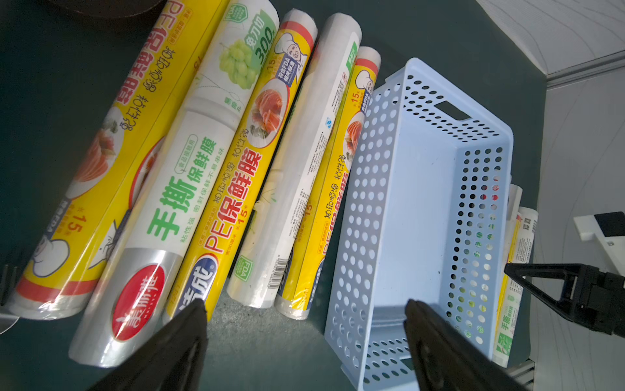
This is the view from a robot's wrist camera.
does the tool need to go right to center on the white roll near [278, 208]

No

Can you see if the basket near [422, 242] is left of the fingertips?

No

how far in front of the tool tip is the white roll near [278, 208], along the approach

I'd say 12.0 cm.

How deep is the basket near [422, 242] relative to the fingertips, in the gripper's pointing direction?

About 23.0 cm, forward only.

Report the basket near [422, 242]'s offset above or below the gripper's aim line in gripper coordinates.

In the gripper's own frame, the vertical correction needed to align with the basket near [422, 242] is 15.2 cm down.

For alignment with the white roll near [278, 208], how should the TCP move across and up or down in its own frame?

Go 2.9 cm to the left and 2.3 cm down.

